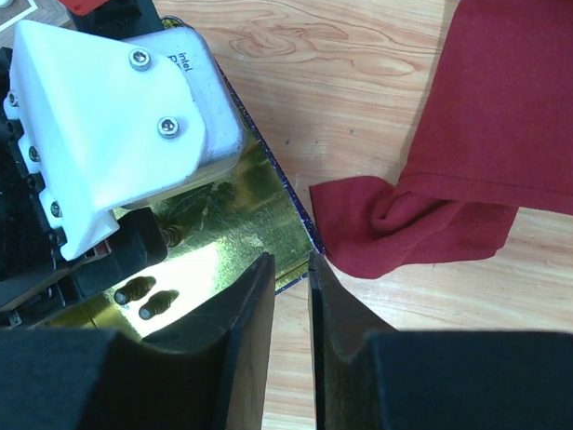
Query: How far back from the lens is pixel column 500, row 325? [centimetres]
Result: Approx. 27.8 cm
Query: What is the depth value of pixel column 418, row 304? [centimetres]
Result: Approx. 28.1 cm
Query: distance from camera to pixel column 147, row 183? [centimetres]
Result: Approx. 10.2 cm
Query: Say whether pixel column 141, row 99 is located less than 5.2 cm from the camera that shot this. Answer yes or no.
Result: No
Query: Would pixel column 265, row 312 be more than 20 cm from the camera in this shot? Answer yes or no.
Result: No
